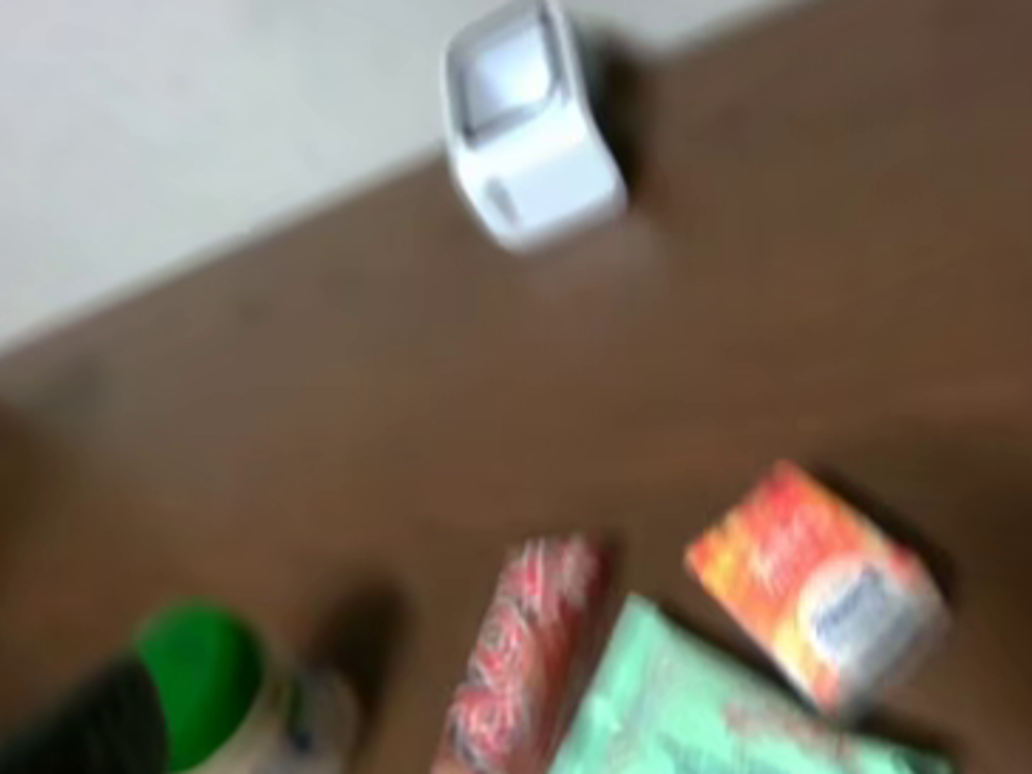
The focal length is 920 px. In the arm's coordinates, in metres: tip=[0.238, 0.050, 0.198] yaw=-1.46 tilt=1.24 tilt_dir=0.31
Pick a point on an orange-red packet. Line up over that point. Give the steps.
Orange-red packet: at (829, 593)
Spot straight below the gripper: below the image
Gap right in the image ≈ -0.022 m
Gap up in the image ≈ 0.116 m
Image right, in the arm's axes = (cos(yaw), sin(yaw)) = (cos(-1.46), sin(-1.46)) = (0.111, -0.994)
Image up, in the arm's axes = (-sin(yaw), cos(yaw)) = (0.994, 0.111)
Move = gap right × image right + gap up × image up = -0.022 × (0.111, -0.994) + 0.116 × (0.994, 0.111) = (0.113, 0.035) m
Goal = tip + move = (0.238, 0.050) + (0.113, 0.035) = (0.351, 0.085) m
Length of the move = √(0.113² + 0.035²) = 0.118 m
Already lined up (within 0.02 m)? 0.118 ≥ 0.02, so no
